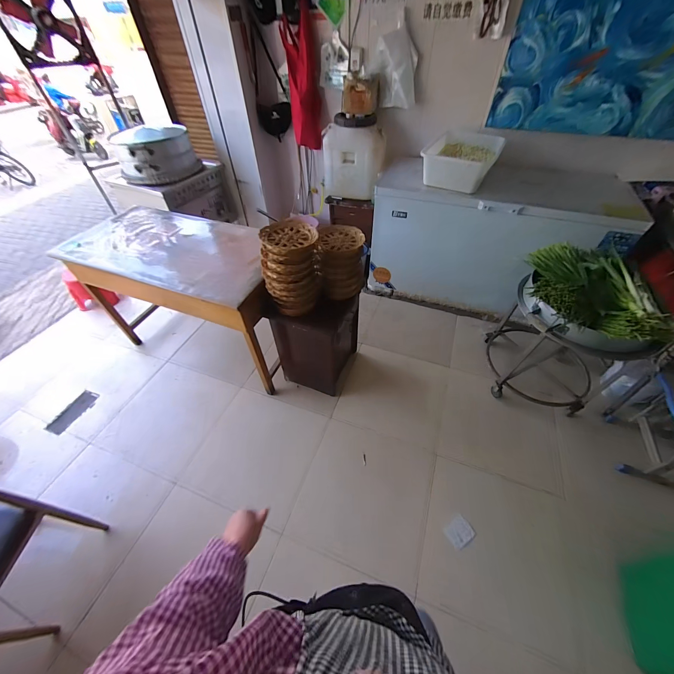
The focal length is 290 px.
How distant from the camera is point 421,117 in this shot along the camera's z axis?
2104 mm

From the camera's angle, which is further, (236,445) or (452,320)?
(452,320)

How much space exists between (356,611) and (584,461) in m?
1.68

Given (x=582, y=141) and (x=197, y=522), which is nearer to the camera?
(x=197, y=522)

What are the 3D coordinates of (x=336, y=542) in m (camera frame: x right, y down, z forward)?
(-0.004, 0.948, 1.334)

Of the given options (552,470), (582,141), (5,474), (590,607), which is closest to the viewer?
(590,607)

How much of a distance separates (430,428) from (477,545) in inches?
20.68

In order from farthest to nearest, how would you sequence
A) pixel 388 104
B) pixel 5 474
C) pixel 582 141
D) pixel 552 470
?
pixel 388 104 → pixel 582 141 → pixel 5 474 → pixel 552 470

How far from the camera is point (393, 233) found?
204.3 centimetres

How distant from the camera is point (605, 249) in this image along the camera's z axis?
57.96 inches

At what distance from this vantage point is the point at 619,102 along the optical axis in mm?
1743

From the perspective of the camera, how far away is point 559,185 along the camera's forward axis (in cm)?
193.3

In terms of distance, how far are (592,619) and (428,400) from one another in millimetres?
1024

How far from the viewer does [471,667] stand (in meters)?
1.04

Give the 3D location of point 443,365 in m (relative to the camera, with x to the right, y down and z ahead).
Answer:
(0.680, 0.183, 1.843)

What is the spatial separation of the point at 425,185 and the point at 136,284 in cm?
186.1

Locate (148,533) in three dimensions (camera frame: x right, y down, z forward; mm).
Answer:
(-891, 928, 1362)

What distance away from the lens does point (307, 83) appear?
2.18 meters

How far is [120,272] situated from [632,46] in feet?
9.99

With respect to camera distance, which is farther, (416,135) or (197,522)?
(416,135)

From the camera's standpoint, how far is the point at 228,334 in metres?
1.93

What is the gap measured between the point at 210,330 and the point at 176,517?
111.4cm

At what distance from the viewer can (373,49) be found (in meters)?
2.02
